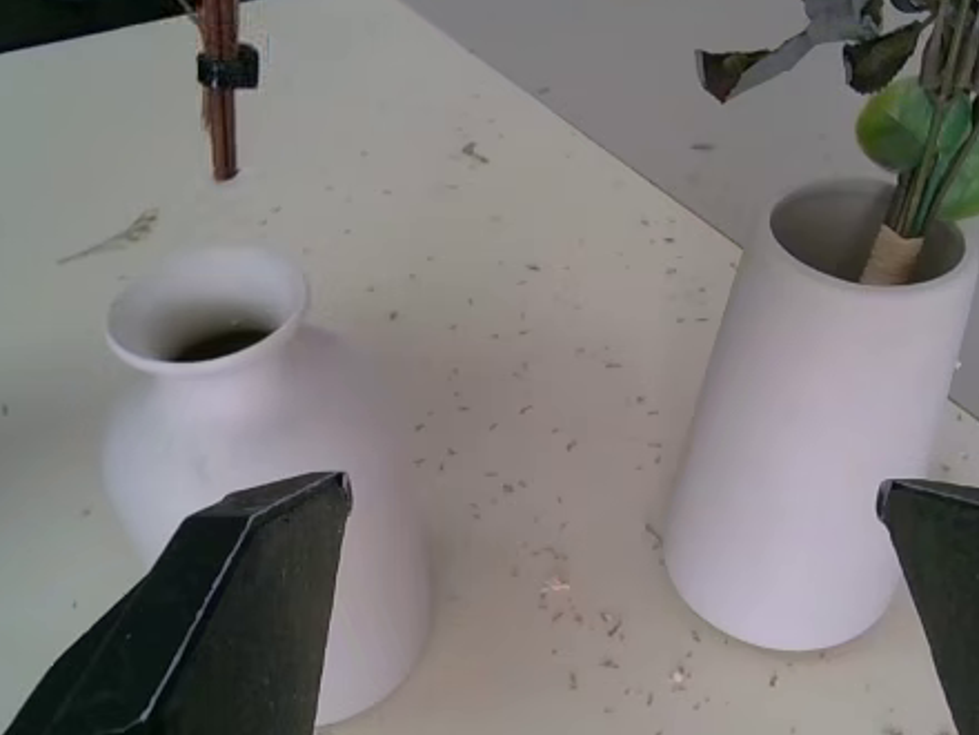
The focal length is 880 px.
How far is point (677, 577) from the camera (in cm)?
30.4
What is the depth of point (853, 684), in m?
0.290
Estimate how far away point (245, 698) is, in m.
0.072
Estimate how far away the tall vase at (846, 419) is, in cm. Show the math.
Physical size: about 6.8 cm
Edge pixels: (703, 380), (934, 444)
Size in pixels = sqrt((934 - 703)^2 + (444 - 380)^2) = 240 px
Distance from the camera = focal length * physical size / size in pixels = 880 * 6.8 / 240 = 24.9 cm
